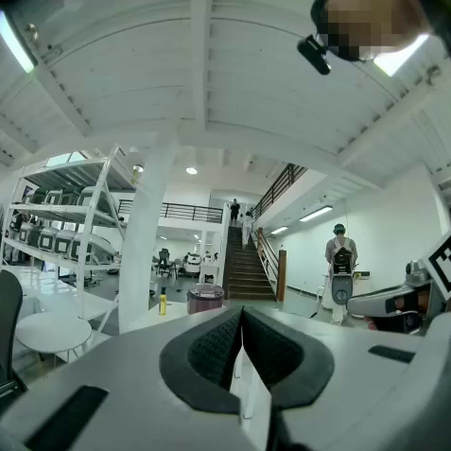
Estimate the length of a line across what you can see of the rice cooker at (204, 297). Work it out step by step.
Actual span ≈ 23.0 cm
Edges: (187, 299), (223, 295)
Span in pixels = √((223 − 187)² + (299 − 295)²) = 36 px
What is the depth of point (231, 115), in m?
1.423
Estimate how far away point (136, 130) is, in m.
1.335
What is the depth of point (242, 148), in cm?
171.0
